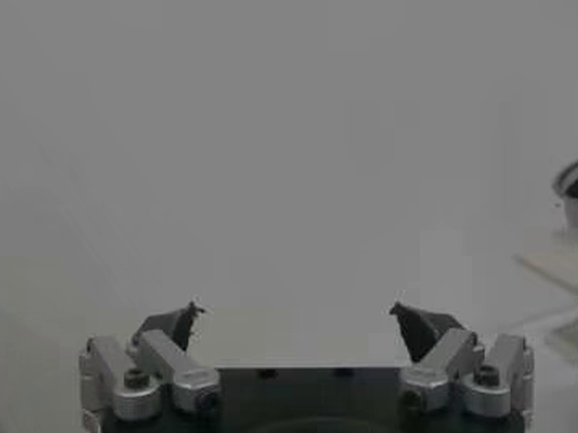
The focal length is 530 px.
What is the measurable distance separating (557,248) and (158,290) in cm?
46.2

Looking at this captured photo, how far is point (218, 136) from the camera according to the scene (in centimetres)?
61.0

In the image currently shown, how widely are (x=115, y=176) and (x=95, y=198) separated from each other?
0.037 m

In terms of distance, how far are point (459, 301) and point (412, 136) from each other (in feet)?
0.713

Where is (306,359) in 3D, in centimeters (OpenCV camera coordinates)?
(2.1, 18.1, 68.0)

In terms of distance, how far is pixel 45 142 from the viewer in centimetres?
60.4

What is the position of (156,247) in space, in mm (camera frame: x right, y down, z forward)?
(-161, 37, 639)

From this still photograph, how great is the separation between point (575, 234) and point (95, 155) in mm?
495

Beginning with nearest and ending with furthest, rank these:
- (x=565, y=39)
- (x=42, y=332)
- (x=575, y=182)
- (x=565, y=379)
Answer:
(x=575, y=182) < (x=565, y=379) < (x=565, y=39) < (x=42, y=332)

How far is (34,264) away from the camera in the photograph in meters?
0.639

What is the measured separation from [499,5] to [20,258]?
0.637 metres

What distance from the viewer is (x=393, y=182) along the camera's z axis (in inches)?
24.92

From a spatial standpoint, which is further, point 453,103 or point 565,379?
point 453,103

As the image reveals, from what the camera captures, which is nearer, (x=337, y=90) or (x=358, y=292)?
(x=337, y=90)

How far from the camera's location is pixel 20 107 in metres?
0.593

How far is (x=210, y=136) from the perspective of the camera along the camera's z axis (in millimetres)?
610

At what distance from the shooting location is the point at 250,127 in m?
0.609

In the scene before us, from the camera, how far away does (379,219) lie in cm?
64.3

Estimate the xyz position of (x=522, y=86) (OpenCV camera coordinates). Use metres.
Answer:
(0.269, -0.150, 0.613)

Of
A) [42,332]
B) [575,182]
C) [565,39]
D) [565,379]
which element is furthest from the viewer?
[42,332]

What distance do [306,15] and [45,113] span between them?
0.319 metres

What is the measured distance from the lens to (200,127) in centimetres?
60.7

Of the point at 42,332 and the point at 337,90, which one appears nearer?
the point at 337,90
